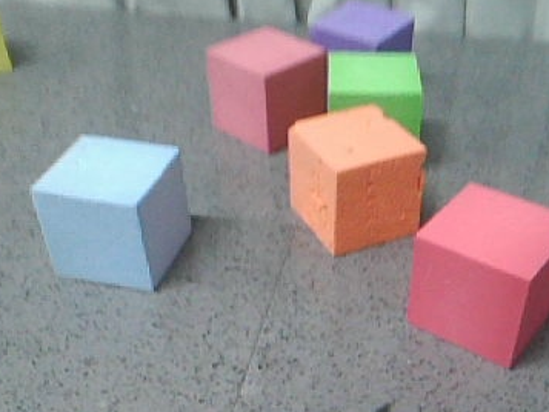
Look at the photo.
Question: How wide is the smoother blue block from the gripper's point of view? (in mm) Answer in a sentence.
Answer: In reality, the smoother blue block is 92mm wide.

Question: Please tell me the depth of the smoother blue block as seen from the camera. (in mm) Answer in a sentence.
Answer: The smoother blue block lies at roughly 393mm from the camera.

